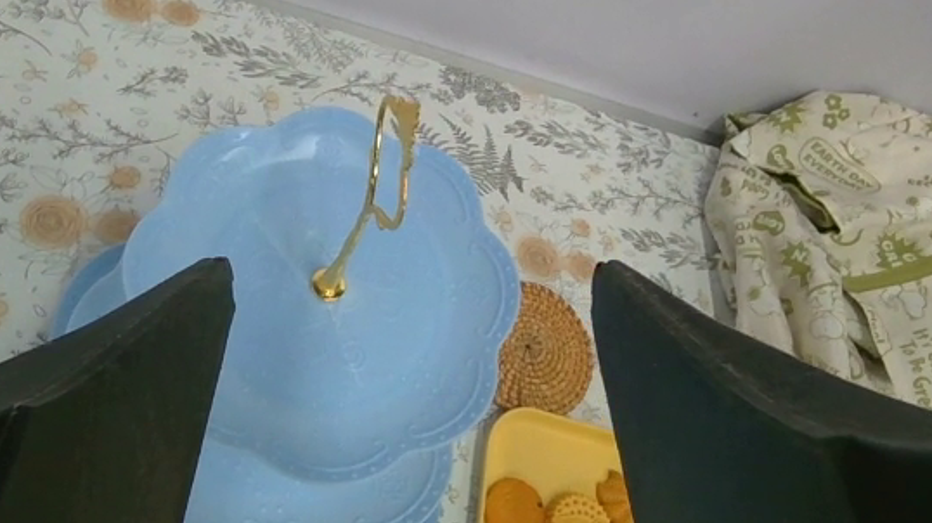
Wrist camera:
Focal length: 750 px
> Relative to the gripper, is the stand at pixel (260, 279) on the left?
Yes
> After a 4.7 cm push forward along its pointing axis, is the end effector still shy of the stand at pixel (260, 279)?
Yes
